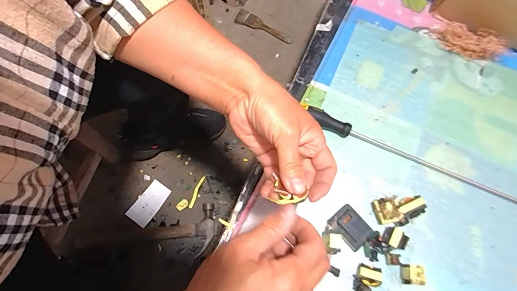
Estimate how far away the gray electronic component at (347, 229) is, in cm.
44.4
